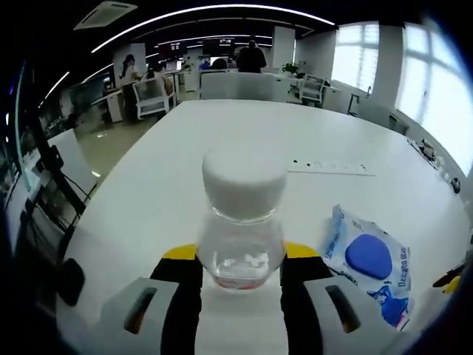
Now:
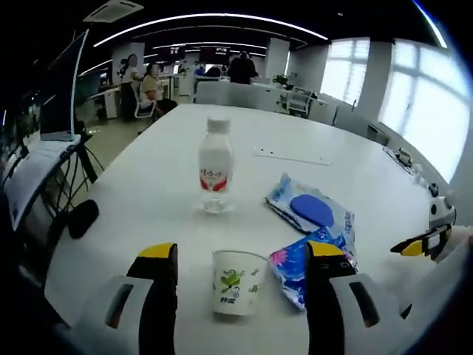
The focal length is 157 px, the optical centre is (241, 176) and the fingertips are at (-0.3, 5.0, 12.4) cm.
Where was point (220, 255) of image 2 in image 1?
out of view
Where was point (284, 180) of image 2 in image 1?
[338, 217]
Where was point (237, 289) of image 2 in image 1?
out of view
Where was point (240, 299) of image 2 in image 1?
out of view
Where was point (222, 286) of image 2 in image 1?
out of view
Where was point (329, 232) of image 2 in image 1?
[391, 291]
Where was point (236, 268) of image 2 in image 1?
out of view
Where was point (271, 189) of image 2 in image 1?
[323, 236]
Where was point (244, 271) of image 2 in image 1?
out of view
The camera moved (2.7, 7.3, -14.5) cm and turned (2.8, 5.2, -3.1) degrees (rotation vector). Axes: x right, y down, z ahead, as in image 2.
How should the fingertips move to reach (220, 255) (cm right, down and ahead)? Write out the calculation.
In image 1: out of view, so can't triangulate
Estimated depth: about 17.3 cm
Right of the camera: about -2.5 cm
Down from the camera: about 9.7 cm
Offset = (right, down, depth) - fingertips = (-2.5, 9.7, 17.3) - (-0.3, 5.0, 12.4) = (-2.2, 4.7, 4.9) cm
Between the fingers? no
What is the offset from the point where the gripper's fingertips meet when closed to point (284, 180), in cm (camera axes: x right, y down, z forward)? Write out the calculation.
In image 1: (338, 217)
Lens distortion: too large to triangulate
Estimated depth: about 35.8 cm
Right of the camera: about 10.2 cm
Down from the camera: about 1.0 cm
Offset = (right, down, depth) - fingertips = (10.2, 1.0, 35.8) - (-0.3, 5.0, 12.4) = (10.5, -4.0, 23.4) cm
Between the fingers? no
